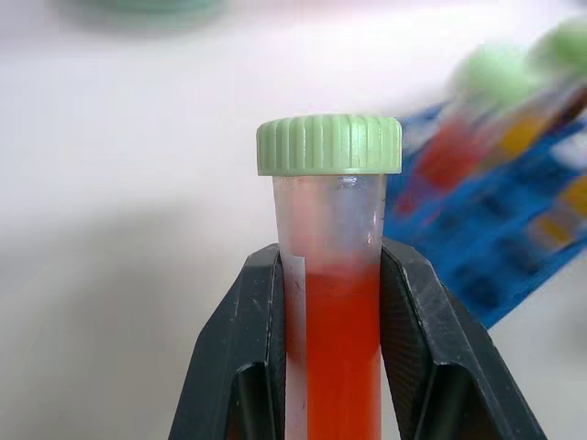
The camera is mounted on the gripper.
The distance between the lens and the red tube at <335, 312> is 7.9 centimetres.
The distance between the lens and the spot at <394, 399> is 7.6 centimetres.
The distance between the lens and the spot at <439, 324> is 6.3 centimetres.
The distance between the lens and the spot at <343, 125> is 7.2 centimetres.
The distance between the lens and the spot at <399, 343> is 7.2 centimetres.
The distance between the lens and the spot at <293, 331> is 8.4 centimetres.
